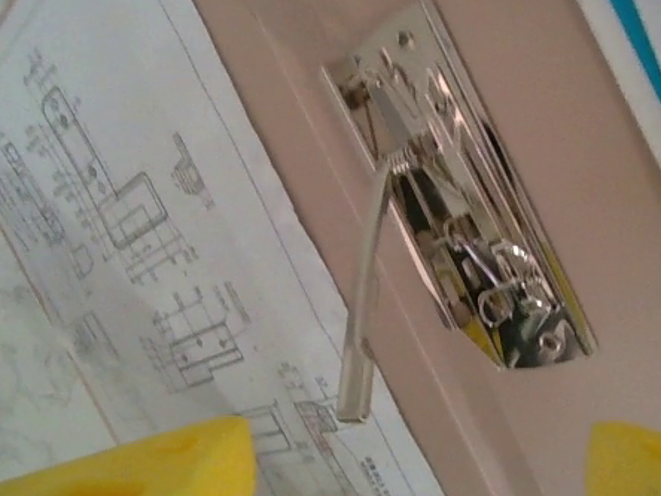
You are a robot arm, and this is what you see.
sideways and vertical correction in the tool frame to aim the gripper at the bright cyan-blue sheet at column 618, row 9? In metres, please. Aligning the claw with the bright cyan-blue sheet at column 618, row 9 in the gripper's frame takes 0.041 metres to the right and 0.061 metres up.
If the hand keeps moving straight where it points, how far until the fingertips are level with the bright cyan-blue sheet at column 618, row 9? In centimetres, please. The forward offset of the bright cyan-blue sheet at column 618, row 9 from the gripper's fingertips along the gripper's pointing direction is 6.1 centimetres.
